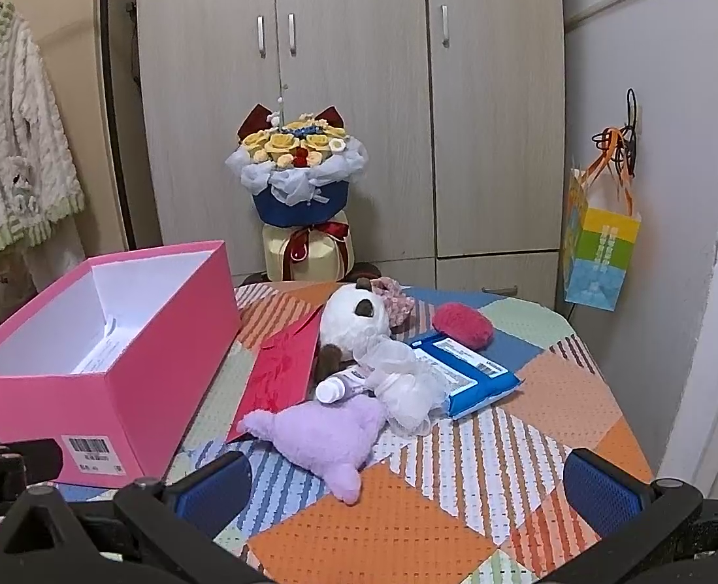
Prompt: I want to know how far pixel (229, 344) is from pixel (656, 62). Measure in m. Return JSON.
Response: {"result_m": 0.829}

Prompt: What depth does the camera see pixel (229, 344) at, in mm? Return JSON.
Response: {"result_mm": 539}

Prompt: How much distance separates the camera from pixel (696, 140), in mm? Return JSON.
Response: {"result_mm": 590}

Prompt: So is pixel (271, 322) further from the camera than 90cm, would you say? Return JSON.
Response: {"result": false}

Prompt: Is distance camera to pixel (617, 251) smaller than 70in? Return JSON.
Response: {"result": true}

